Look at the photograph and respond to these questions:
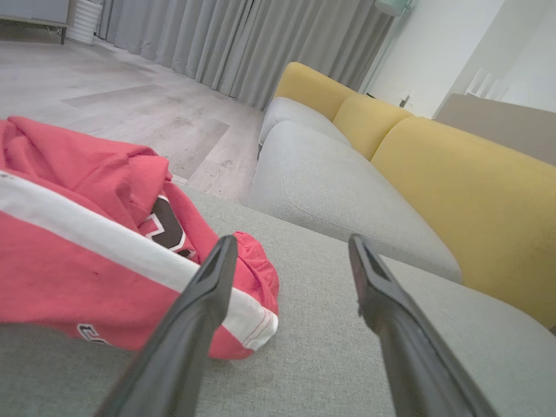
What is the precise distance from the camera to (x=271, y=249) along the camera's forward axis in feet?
1.145

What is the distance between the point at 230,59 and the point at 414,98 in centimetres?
218.4

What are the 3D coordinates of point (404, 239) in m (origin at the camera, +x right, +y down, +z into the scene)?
(0.319, 0.078, 0.695)

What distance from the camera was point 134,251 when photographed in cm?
14.9

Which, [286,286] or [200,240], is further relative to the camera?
[286,286]

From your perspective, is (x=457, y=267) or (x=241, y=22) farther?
(x=241, y=22)

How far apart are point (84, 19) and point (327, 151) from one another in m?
2.660

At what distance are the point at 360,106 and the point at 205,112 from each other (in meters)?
1.213

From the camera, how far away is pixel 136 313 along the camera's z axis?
0.486ft

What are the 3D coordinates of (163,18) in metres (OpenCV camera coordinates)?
(-1.233, -2.053, 3.152)

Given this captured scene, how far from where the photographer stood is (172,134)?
1.637m

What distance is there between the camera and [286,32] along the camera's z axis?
3213mm

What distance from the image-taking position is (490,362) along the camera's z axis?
321mm

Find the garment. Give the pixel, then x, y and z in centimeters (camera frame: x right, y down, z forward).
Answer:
(36, 242), at (-10.9, 1.6, 12.9)

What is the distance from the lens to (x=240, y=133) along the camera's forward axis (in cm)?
223.3

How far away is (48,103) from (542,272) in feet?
6.330

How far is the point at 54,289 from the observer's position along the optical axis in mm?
126

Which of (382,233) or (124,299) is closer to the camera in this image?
(124,299)
